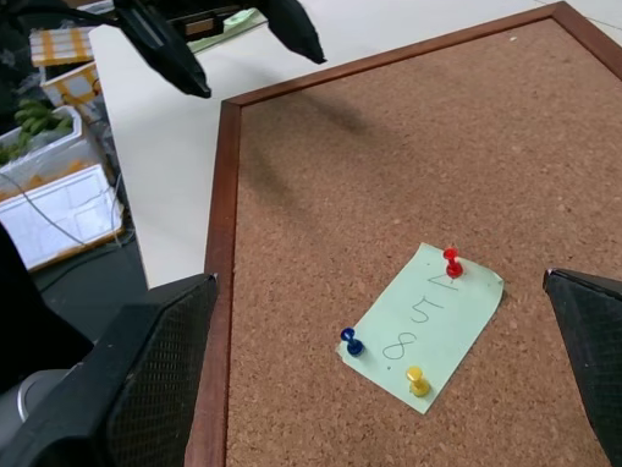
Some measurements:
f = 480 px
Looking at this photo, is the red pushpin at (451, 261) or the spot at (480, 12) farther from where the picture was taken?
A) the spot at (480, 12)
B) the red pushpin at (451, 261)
A

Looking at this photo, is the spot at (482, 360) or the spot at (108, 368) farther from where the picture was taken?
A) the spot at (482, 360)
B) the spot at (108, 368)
A

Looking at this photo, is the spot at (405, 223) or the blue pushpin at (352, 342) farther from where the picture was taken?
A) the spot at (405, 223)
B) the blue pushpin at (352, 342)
A

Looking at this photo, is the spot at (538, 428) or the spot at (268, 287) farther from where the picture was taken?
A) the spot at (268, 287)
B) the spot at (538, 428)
A

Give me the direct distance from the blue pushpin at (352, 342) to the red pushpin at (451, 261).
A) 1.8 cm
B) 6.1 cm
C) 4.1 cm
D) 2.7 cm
B

